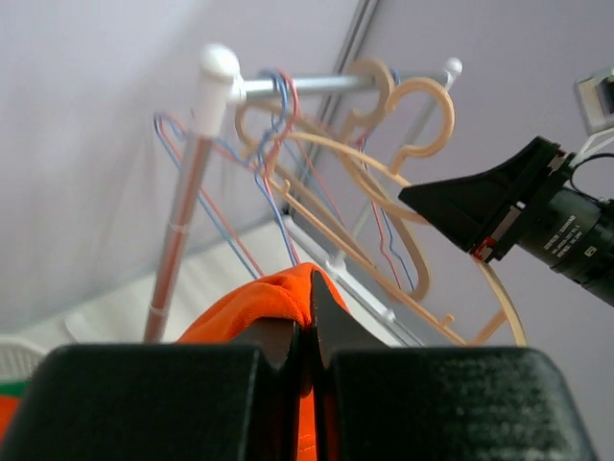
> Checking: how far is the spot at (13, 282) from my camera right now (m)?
Roughly 0.546 meters from the viewpoint.
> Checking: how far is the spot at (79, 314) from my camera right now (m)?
Roughly 0.628 meters from the viewpoint.
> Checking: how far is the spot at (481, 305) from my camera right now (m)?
Roughly 0.801 meters from the viewpoint.
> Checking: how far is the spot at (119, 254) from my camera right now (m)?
Roughly 0.677 meters from the viewpoint.
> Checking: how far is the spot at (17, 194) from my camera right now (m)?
Roughly 0.465 meters from the viewpoint.
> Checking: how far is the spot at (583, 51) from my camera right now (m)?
Roughly 0.565 meters from the viewpoint.
